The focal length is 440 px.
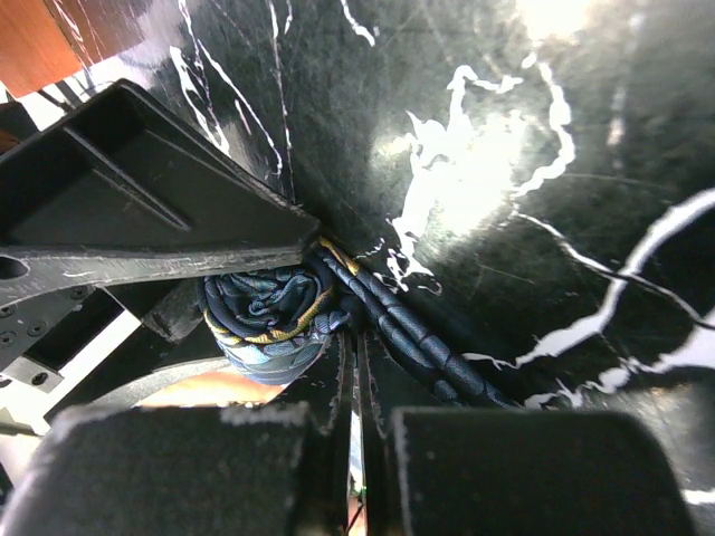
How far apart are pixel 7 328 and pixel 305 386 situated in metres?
0.120

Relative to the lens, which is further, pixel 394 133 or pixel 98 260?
pixel 98 260

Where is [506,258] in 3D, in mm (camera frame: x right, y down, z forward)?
(24, -2, 74)

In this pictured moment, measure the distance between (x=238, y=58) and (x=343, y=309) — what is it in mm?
71

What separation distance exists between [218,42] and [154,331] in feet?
0.403

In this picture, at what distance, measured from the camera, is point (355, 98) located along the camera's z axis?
0.078m

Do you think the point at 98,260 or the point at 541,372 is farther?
the point at 98,260

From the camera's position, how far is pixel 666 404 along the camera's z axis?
0.214ft

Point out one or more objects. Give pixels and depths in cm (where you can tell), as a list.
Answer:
- tie band (436, 346)
- roll (268, 319): 12.8 cm

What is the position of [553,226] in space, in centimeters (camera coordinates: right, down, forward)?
(2.7, -0.6, 6.1)

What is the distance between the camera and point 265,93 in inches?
4.14

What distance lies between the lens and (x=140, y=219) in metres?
0.121

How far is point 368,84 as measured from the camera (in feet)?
0.239

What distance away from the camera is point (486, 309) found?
0.291ft

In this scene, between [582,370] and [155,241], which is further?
[155,241]

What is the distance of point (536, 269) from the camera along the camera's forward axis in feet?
0.227

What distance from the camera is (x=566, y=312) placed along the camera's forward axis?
70mm
